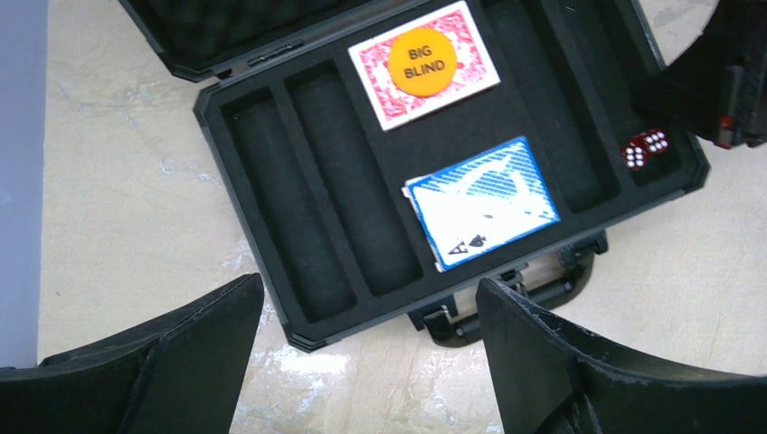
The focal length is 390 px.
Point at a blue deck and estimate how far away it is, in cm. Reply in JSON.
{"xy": [481, 202], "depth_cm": 27.6}
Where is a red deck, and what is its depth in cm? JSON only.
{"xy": [389, 90], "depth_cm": 28.0}
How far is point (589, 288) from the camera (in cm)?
33.6
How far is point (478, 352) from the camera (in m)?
0.336
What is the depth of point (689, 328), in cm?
33.5
